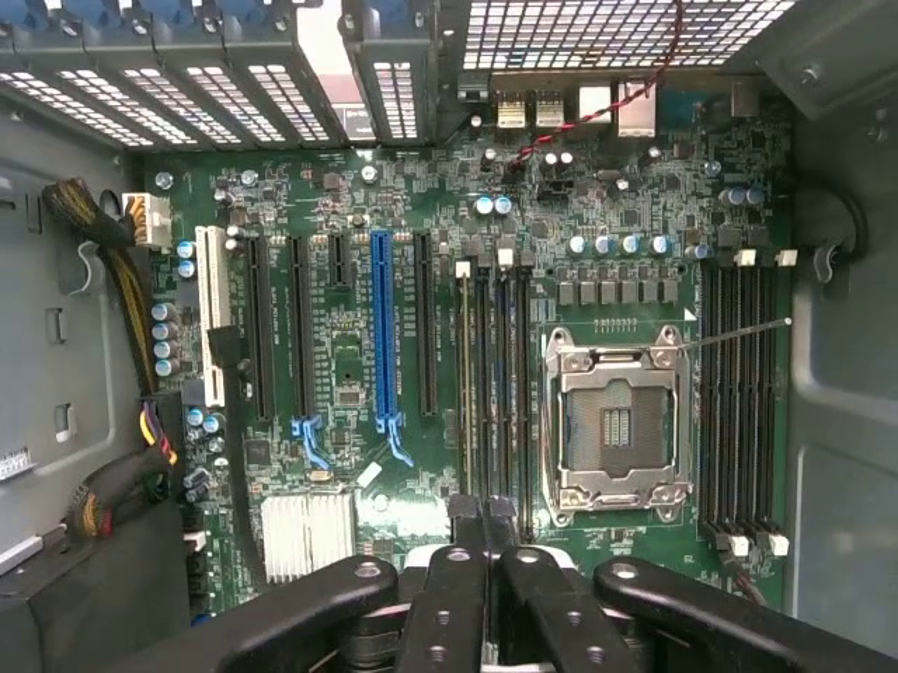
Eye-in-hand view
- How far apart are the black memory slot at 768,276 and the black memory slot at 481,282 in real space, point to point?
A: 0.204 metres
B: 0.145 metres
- B
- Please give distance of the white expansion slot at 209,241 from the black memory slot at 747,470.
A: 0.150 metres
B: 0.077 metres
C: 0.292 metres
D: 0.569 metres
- C
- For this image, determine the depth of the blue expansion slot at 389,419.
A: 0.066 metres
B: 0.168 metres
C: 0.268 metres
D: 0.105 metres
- C
